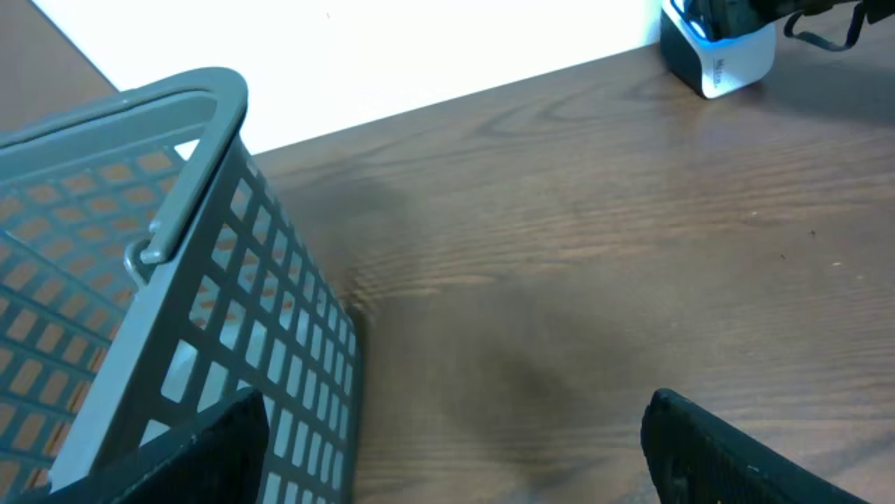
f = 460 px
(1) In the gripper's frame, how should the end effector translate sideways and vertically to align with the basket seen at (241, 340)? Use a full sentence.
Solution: Move the gripper 11.4 centimeters to the left and 8.0 centimeters down.
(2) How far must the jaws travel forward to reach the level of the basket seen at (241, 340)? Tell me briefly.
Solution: 12.9 centimeters or so.
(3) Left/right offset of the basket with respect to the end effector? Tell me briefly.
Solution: 11.4 centimeters to the left, roughly.
